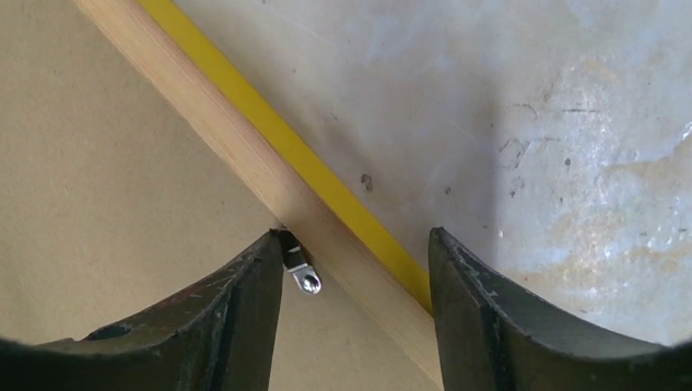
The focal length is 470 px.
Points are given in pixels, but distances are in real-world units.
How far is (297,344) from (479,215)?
80 mm

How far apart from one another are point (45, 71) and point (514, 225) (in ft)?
0.546

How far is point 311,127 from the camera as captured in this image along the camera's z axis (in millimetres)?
150

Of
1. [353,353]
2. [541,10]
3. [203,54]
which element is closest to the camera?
[541,10]

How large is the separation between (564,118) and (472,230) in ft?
0.142

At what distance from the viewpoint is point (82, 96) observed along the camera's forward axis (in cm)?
16.5

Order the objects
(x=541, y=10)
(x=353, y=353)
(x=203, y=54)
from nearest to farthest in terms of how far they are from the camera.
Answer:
1. (x=541, y=10)
2. (x=203, y=54)
3. (x=353, y=353)

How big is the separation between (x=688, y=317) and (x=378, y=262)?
0.095 m

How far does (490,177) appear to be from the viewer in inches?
5.55

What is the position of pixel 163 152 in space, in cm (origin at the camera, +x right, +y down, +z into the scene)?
(-6.2, -1.5, 16.4)

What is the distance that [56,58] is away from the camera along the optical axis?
16.3 cm

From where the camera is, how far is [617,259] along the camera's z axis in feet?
0.455

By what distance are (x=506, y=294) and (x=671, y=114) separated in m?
0.077

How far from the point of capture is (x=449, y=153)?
0.466 feet

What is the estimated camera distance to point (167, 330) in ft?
0.248

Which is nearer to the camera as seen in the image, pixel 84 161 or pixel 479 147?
pixel 479 147

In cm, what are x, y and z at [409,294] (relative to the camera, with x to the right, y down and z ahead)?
(2.0, 3.1, 14.8)

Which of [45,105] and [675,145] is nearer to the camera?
[675,145]

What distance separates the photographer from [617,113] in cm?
12.7

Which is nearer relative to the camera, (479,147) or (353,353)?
(479,147)

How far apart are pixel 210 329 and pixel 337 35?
9.4 cm

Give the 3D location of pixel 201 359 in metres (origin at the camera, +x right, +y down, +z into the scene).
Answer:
(-0.022, 0.025, 0.074)

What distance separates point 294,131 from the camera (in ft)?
0.495
